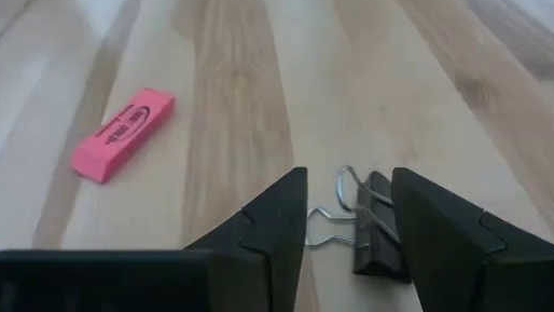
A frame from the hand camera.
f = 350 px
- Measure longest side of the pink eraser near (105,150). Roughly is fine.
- About 0.05 meters.
